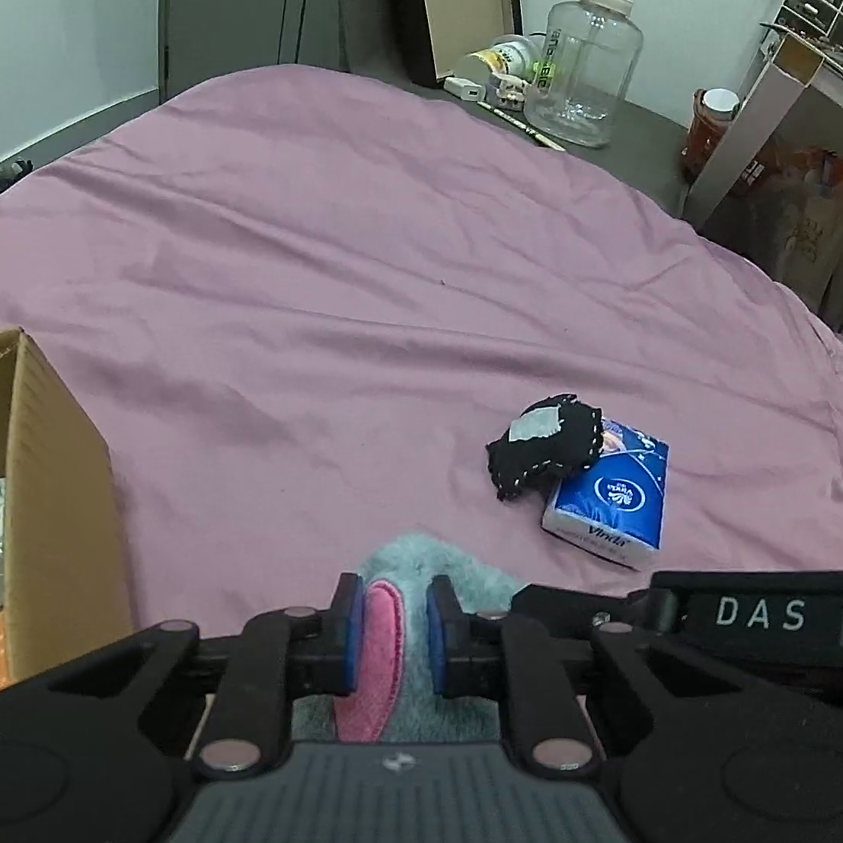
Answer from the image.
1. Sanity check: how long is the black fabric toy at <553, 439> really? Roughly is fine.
about 5 centimeters
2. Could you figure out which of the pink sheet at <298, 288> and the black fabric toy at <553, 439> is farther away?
the pink sheet
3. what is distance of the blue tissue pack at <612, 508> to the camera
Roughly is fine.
about 23 centimeters
